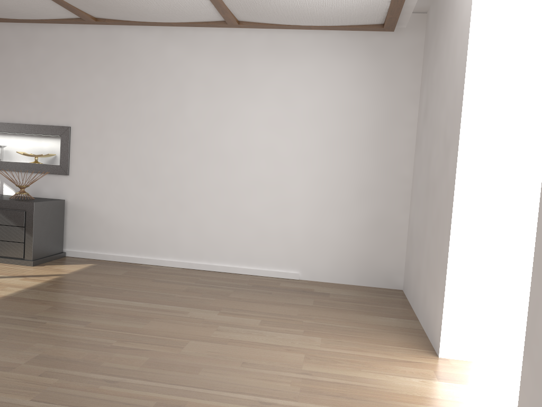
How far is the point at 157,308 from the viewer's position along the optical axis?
3.42 metres

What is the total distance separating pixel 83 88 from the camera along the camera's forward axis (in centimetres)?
487

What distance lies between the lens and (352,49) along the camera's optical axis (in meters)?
4.45

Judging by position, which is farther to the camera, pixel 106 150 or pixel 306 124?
pixel 106 150

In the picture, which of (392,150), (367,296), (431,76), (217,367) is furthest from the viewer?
(392,150)

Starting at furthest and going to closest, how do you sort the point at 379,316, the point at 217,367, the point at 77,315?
the point at 379,316, the point at 77,315, the point at 217,367

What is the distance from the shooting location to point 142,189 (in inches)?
191

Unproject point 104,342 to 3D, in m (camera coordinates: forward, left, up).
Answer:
(2.71, 0.96, -0.80)

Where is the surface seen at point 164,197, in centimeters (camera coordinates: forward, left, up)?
(481, 109, 6)

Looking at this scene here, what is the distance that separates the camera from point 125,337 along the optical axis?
110 inches

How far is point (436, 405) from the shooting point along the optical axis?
7.28 ft

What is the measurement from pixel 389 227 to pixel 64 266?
3156 mm

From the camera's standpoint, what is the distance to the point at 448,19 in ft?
11.0

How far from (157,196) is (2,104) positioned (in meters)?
1.98

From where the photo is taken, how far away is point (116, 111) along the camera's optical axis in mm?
4833

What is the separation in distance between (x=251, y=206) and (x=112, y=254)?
62.0 inches

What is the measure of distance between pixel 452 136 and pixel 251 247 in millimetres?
2377

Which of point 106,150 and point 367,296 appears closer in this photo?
point 367,296

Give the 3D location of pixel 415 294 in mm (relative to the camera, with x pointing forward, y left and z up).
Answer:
(3780, -1166, -731)

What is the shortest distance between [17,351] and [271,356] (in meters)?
1.37

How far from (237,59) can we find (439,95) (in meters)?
2.05

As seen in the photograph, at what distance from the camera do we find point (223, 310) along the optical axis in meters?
3.46

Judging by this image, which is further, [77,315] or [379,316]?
[379,316]
